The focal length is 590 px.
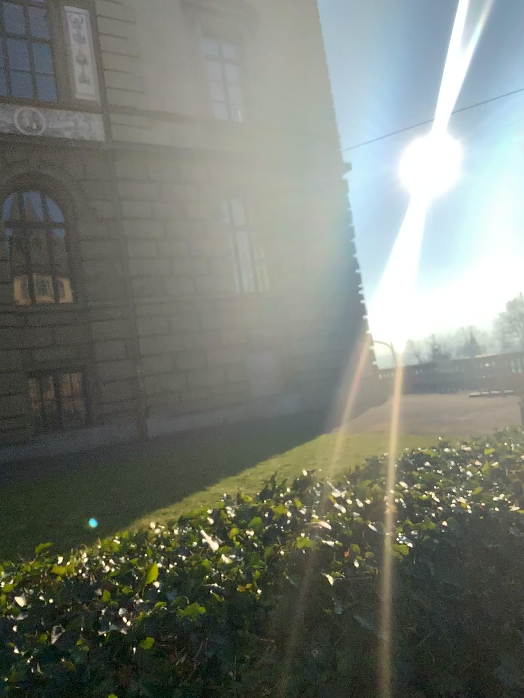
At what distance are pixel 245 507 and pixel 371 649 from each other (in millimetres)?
615

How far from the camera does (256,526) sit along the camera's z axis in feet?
5.38

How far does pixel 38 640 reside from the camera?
1149 mm

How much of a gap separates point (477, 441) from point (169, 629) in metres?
1.56

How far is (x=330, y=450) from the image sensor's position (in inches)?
100

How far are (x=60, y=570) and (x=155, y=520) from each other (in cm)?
38

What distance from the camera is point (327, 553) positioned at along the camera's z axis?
1512mm

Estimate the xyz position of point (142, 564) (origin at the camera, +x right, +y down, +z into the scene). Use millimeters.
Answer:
(-293, 550, 1445)

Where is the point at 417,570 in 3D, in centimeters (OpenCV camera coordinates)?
(40, 58, 149)

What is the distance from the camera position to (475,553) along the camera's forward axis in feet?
5.23

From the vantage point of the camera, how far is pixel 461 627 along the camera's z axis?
144cm

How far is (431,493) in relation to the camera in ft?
6.06

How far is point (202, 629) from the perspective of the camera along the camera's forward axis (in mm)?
1253

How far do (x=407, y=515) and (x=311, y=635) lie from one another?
0.54m

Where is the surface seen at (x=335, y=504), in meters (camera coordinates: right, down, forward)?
(0.23, 0.51, 1.82)

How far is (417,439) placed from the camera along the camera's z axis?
2.50m
